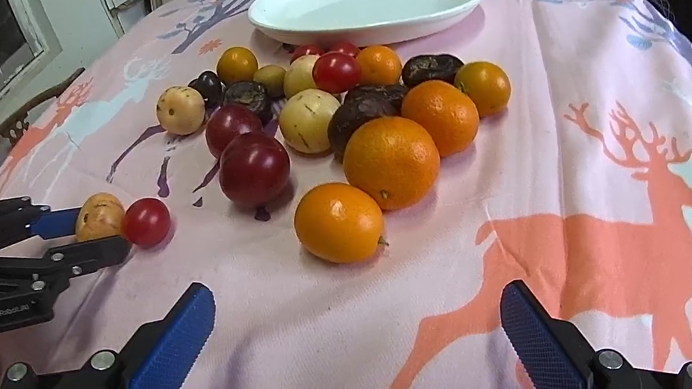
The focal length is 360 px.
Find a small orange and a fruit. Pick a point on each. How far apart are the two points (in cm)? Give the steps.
Small orange: pixel (435, 104), depth ~ 18.4 cm
Fruit: pixel (390, 157), depth ~ 16.1 cm
Offset in the image plane ~ 4.0 cm
Depth offset = 18.4 - 16.1 = 2.3 cm
Total distance = sqrt(offset in the image plane**2 + depth offset**2) = sqrt(4.0**2 + 2.3**2) = 4.6 cm
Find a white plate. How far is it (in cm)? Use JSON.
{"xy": [393, 0], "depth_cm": 37.9}
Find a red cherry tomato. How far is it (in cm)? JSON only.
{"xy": [146, 224], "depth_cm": 18.0}
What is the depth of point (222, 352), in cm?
14.1
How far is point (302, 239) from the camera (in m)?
0.163
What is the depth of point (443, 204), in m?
0.181
